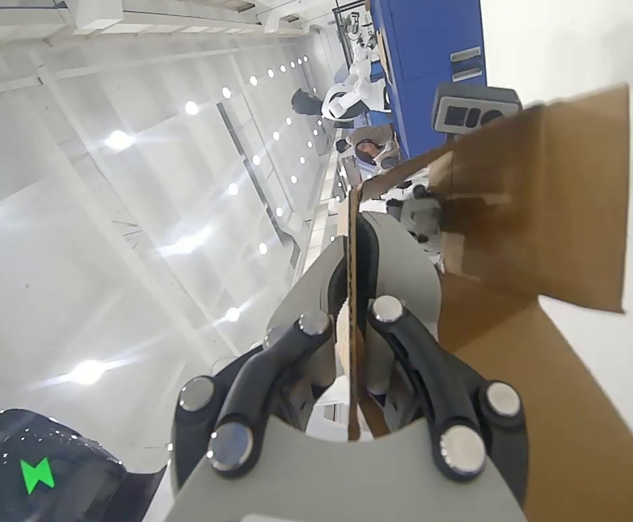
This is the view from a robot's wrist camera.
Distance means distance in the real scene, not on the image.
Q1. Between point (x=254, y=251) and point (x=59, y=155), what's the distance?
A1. About 3.15 m.

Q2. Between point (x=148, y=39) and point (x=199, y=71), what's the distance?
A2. About 0.98 m.

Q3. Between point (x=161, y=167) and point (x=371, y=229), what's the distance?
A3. About 5.35 m.

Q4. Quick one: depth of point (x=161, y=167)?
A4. About 4.74 m.

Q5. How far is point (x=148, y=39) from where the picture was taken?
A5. About 4.81 m.

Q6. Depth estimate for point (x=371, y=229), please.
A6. About 0.11 m.

